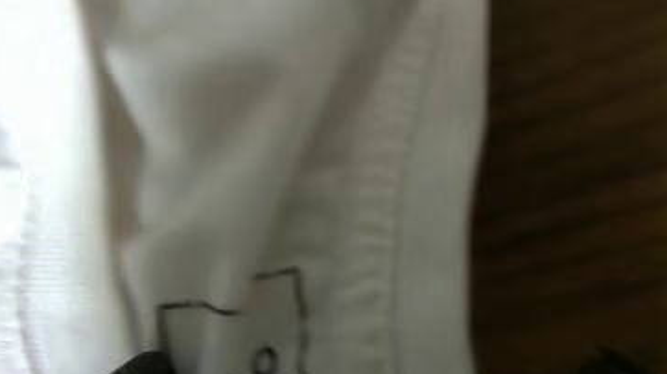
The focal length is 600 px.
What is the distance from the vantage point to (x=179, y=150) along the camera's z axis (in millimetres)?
106

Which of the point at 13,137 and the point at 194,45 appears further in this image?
the point at 13,137

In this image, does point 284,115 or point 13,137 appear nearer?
point 284,115

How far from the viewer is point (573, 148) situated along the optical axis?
0.109m

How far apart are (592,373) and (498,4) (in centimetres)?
6.9

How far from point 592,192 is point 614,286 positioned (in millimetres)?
18

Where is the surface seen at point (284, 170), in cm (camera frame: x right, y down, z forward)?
(-0.8, -0.3, 10.1)

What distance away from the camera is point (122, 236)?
4.25 inches

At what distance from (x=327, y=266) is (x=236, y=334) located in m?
0.018

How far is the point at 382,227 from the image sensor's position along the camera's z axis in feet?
0.328

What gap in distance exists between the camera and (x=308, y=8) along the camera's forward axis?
0.105 metres

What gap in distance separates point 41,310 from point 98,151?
0.104 ft

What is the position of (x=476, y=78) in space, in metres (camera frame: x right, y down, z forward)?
(0.025, -0.019, 0.104)

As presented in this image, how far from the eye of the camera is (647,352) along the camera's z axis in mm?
105

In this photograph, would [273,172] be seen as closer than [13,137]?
Yes

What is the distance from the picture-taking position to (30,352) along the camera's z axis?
0.119 m

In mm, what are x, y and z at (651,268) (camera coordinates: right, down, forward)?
(57, 15, 104)

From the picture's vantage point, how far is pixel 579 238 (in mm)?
109

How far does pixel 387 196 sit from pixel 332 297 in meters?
0.019

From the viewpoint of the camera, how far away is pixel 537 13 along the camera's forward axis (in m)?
0.111

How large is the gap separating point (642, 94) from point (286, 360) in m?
0.078
